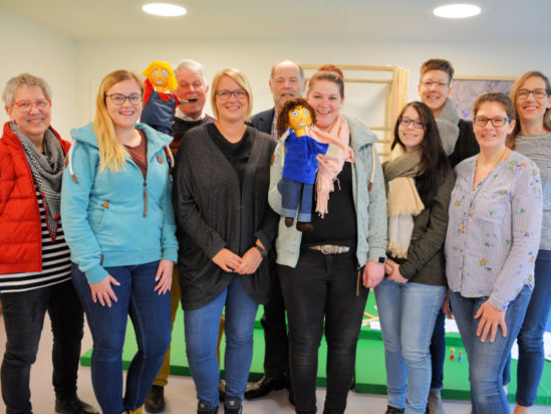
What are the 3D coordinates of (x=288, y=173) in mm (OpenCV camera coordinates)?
(50, -128, 1575)

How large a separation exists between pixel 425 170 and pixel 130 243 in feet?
4.24

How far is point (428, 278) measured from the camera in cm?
179

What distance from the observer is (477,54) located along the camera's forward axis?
187 inches

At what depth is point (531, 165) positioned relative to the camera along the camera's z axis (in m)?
1.61

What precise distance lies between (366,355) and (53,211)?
208 centimetres

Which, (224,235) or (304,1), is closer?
(224,235)

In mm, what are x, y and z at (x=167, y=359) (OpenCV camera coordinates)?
(-615, 863, 2358)

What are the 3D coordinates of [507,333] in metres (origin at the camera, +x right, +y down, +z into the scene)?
(0.91, 0.50, 1.63)

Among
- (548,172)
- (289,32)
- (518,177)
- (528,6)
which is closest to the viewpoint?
(518,177)

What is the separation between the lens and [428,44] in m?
4.78

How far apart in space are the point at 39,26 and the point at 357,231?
4.36 metres

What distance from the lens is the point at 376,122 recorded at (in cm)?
497

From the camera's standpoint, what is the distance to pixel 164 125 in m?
2.02

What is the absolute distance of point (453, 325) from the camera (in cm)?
312

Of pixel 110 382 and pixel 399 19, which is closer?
pixel 110 382

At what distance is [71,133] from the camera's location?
1639 mm

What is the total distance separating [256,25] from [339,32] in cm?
92

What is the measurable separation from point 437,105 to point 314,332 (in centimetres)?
129

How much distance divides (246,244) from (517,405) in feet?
5.32

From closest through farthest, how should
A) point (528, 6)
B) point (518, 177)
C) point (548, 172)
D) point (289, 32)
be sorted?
point (518, 177) → point (548, 172) → point (528, 6) → point (289, 32)

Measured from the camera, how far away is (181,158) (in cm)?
178
